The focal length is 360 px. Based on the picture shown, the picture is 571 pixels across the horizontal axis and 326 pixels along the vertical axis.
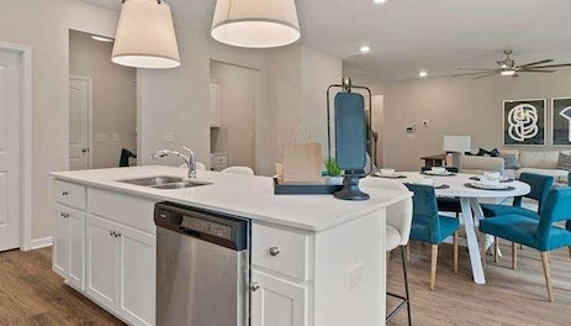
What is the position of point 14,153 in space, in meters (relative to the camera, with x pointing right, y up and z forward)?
(-2.68, 0.09, 3.51)

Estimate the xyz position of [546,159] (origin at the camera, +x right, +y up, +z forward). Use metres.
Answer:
(5.00, 0.08, 7.16)

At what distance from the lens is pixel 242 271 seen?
1498mm

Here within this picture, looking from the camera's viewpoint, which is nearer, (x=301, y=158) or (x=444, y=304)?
(x=301, y=158)

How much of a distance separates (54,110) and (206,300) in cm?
313

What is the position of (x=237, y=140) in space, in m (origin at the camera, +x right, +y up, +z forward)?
(-0.97, 0.47, 7.21)

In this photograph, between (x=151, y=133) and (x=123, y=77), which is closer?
(x=151, y=133)

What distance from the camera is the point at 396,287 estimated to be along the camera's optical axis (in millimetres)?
2954

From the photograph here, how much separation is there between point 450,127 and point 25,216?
8.46 meters

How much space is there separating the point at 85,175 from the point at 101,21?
231 centimetres

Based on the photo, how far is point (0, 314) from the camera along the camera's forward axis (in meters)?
2.37

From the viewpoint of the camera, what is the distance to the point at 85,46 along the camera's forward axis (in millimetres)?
5291

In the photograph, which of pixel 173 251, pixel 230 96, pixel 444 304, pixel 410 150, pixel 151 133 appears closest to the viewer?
pixel 173 251

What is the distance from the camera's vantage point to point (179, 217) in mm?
1711

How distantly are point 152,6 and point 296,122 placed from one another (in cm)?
386

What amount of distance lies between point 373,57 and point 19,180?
569 cm

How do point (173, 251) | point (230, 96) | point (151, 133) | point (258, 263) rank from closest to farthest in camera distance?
point (258, 263)
point (173, 251)
point (151, 133)
point (230, 96)

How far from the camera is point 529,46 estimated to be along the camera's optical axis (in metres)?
5.81

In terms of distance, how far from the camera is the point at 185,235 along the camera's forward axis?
1.69 metres

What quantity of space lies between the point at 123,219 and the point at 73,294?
106cm

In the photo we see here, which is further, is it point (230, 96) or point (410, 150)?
point (410, 150)

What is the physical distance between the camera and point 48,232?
376 centimetres

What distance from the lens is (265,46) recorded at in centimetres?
199
